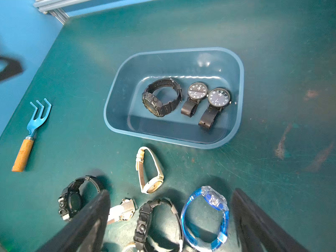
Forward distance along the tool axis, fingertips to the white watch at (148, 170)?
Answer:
0.148 m.
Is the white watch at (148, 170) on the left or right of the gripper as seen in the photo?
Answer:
Left.
